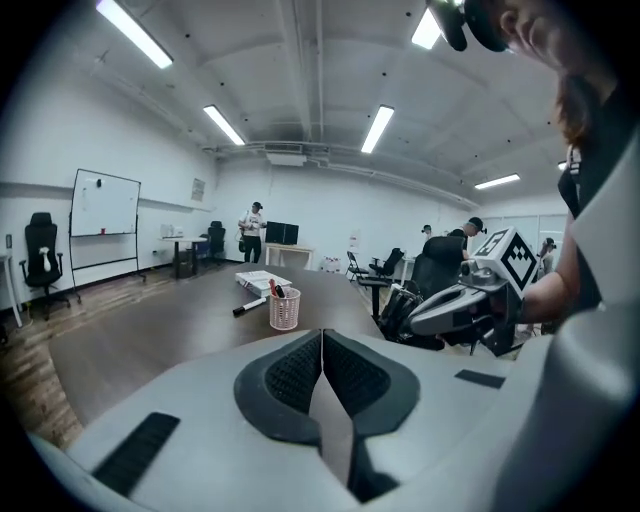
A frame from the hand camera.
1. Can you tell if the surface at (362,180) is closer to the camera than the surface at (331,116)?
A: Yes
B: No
B
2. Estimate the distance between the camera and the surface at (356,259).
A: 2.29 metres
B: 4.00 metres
B
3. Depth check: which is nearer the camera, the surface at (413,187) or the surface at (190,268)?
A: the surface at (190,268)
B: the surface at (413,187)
A
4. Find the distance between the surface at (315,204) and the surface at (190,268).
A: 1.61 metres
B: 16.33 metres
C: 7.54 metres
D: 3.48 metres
D
